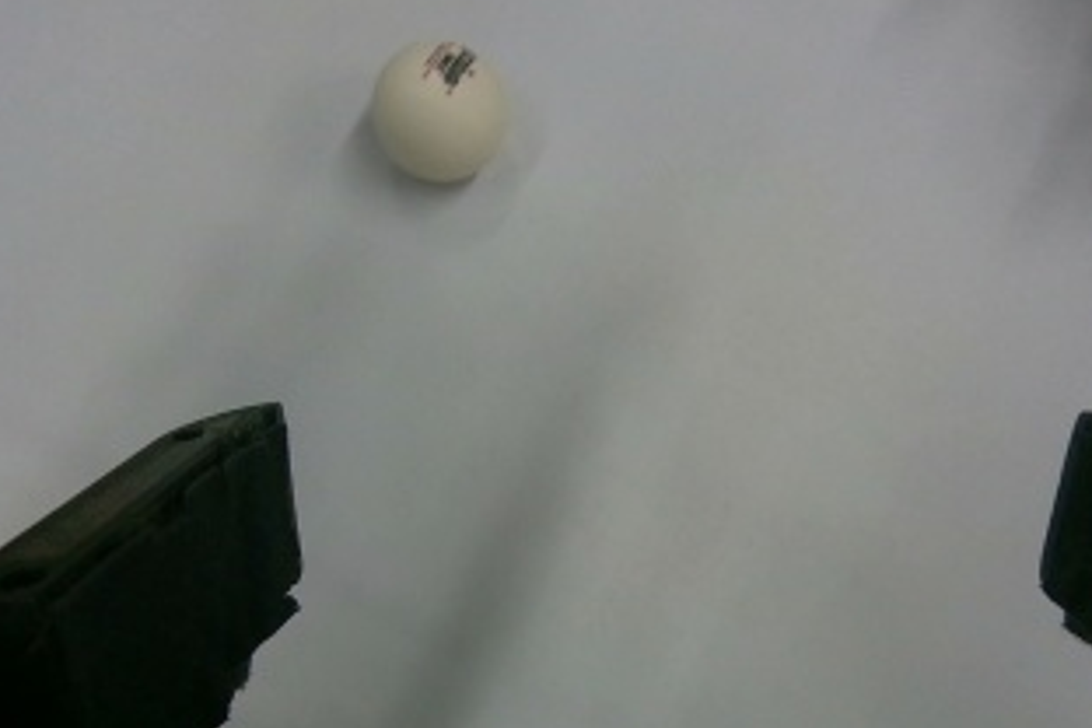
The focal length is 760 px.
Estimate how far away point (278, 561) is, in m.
0.086
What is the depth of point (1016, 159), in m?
0.269
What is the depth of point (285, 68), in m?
0.248
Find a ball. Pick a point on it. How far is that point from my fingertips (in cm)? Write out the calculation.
Where the fingertips would meet: pixel (663, 457), depth ≈ 11.4 cm
Ball: pixel (439, 106), depth ≈ 21.2 cm
Forward = object depth - fingertip depth = 21.2 - 11.4 = 9.8 cm
Right of the fingertips ≈ -5.4 cm
Down from the fingertips ≈ -9.1 cm
Straight-line distance = sqrt(forward^2 + right^2 + down^2) = sqrt(9.8^2 + (-5.4)^2 + (-9.1)^2) = 14.4 cm
